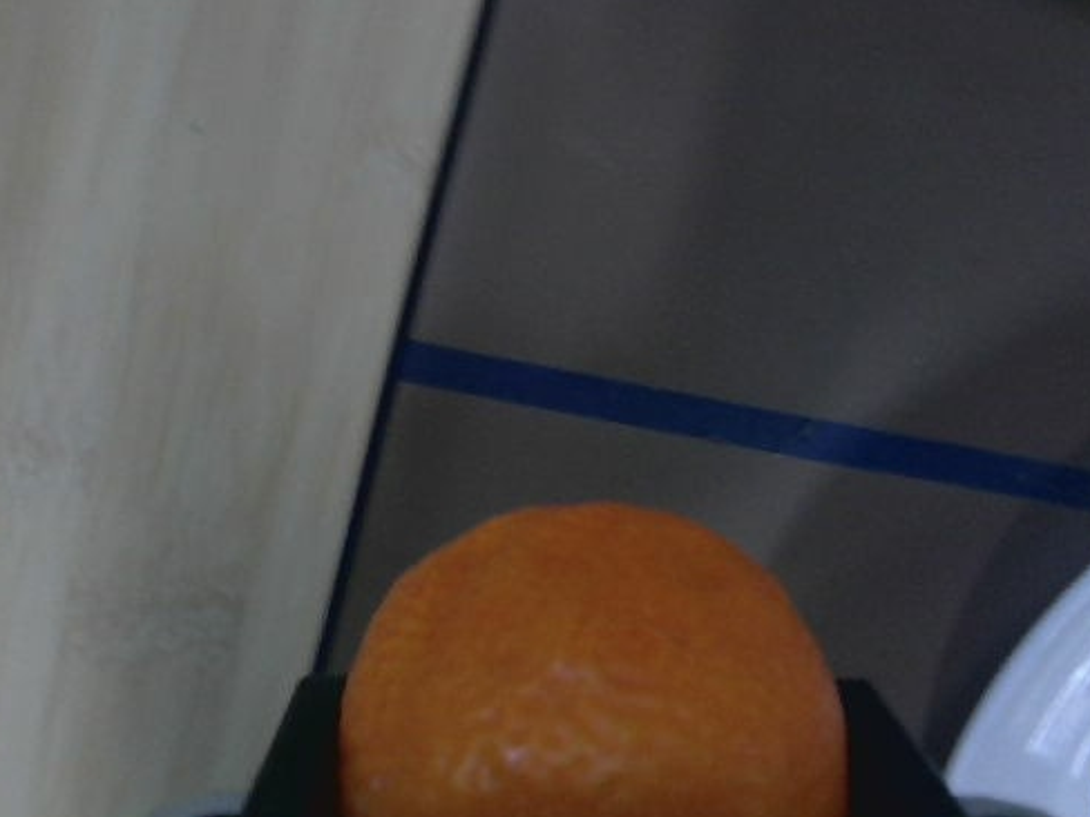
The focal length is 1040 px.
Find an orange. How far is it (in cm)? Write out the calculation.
Position in the image: (593, 715)
Edges: (342, 713), (840, 713)
Size in the image = 840 - 342 = 498 px
Real size ≈ 6.5 cm
Depth = focal length * real size / size in the image = 1040 * 6.5 / 498 = 13.6 cm
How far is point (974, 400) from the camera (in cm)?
25.7
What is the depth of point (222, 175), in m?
0.231
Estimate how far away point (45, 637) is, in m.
0.251
